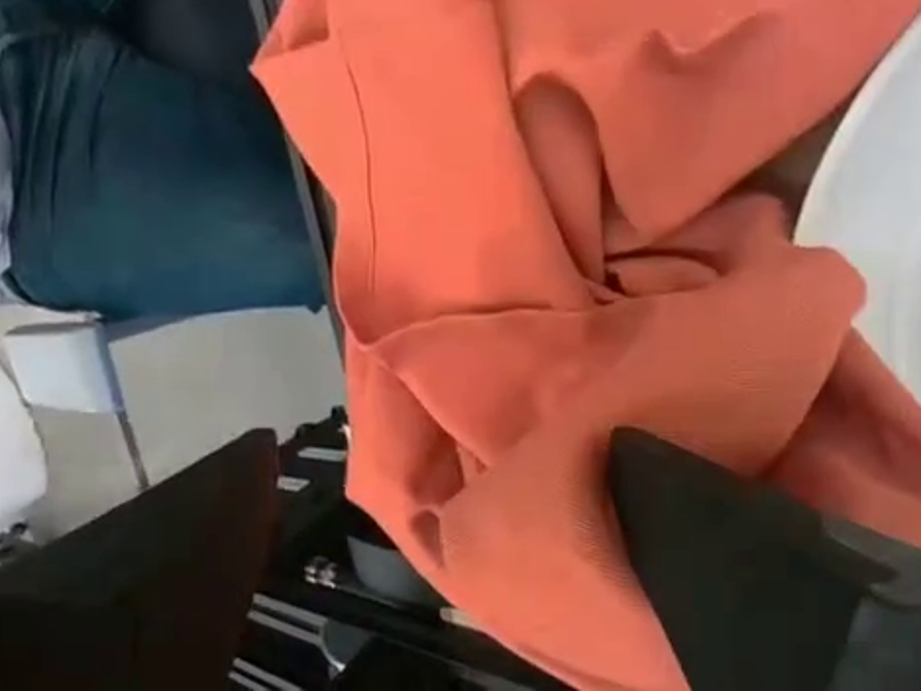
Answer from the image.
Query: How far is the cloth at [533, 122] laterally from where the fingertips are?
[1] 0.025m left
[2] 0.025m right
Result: [2] 0.025m right
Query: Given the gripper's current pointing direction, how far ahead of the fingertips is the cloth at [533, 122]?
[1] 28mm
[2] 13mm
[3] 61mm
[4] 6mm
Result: [3] 61mm
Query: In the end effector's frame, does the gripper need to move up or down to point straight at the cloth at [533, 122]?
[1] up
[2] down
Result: [1] up
